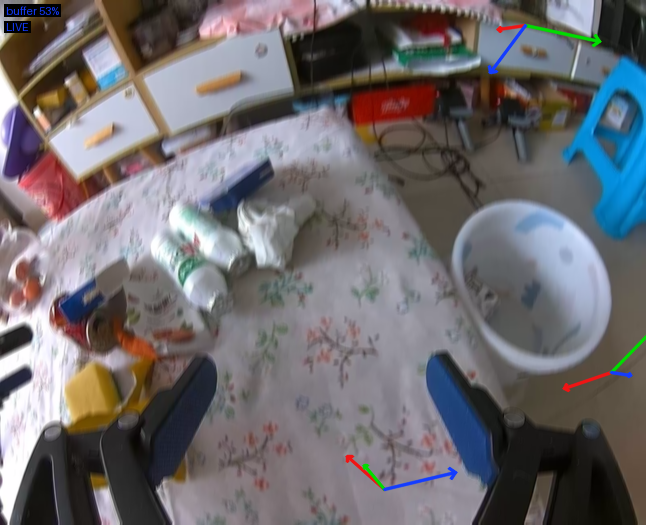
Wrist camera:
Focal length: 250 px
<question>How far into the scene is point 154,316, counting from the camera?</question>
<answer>231 mm</answer>
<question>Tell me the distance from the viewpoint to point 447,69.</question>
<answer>548 mm</answer>
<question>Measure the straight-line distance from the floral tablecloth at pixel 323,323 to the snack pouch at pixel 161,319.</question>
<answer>154 mm</answer>
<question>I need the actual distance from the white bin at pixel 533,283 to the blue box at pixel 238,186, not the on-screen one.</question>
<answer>393 mm</answer>
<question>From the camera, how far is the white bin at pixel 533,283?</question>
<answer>306 mm</answer>
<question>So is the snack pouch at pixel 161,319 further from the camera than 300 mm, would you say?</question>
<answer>no</answer>
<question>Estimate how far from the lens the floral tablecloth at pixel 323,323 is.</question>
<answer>225 mm</answer>
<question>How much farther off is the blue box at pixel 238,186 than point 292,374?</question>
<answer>35 mm</answer>
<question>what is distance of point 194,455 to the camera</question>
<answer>176 mm</answer>
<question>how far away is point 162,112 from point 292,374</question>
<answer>750 mm</answer>
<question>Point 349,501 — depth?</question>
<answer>149 mm</answer>
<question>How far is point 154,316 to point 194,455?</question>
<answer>135 mm</answer>
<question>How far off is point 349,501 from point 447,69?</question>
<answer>880 mm</answer>
